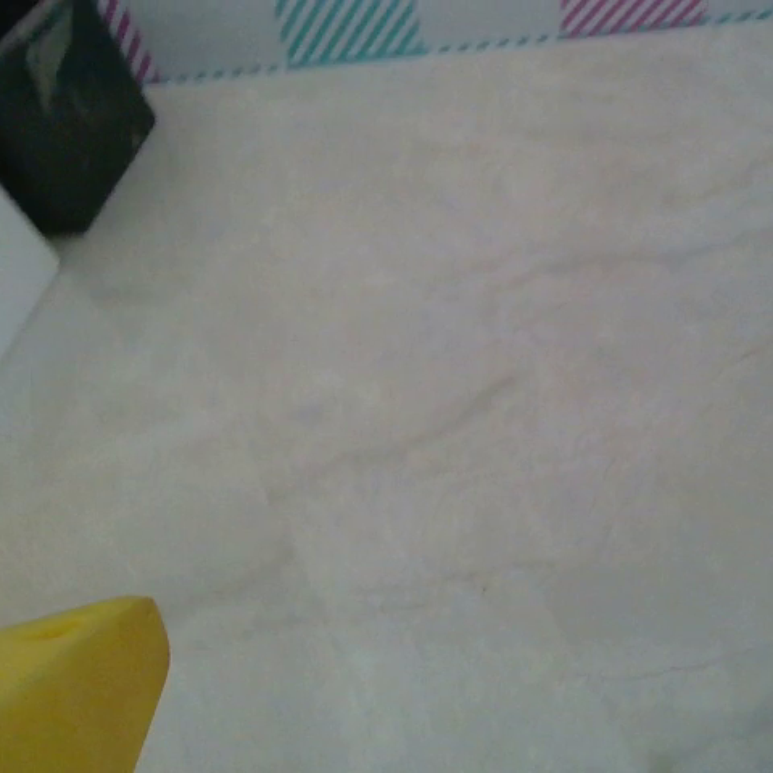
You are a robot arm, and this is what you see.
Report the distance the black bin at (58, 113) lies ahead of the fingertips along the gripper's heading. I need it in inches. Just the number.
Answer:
9.4
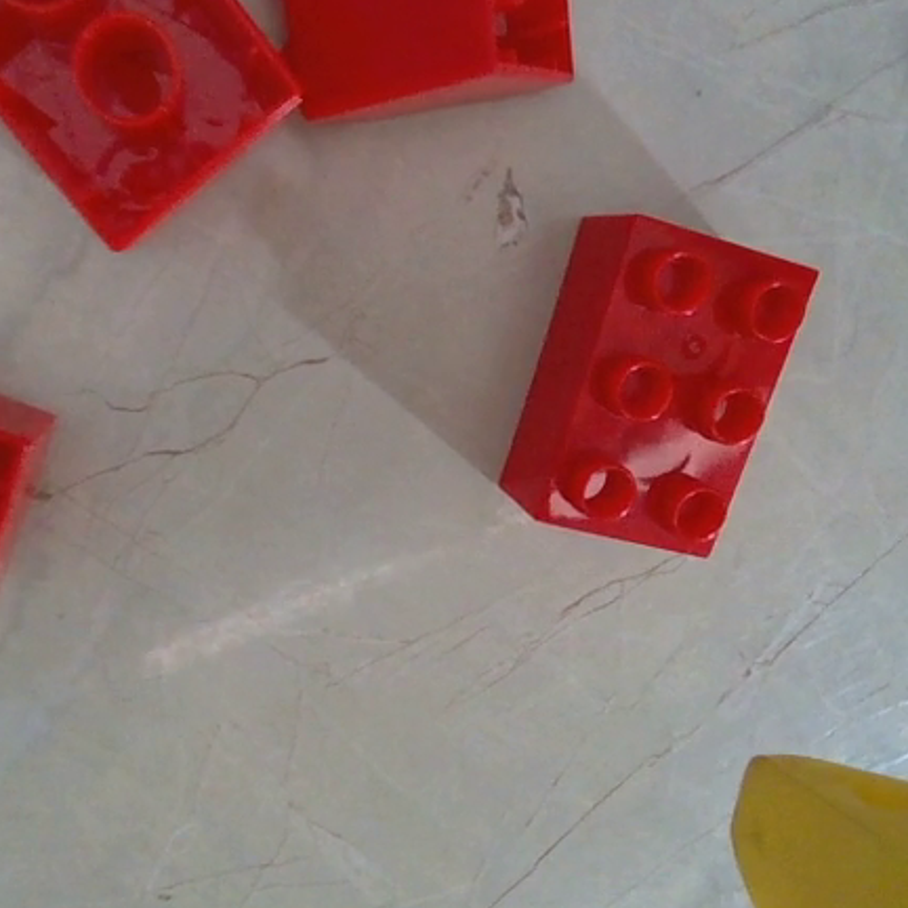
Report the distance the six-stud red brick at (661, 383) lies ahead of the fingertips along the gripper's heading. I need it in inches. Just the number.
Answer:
1.9
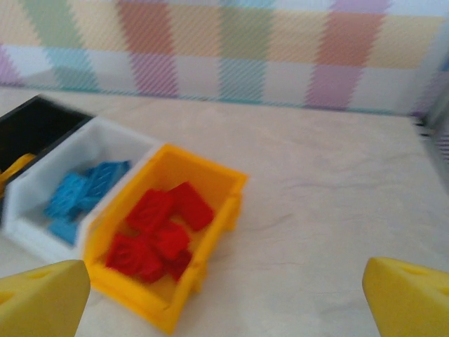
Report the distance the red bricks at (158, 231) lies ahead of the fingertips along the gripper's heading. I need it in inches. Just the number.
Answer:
7.2
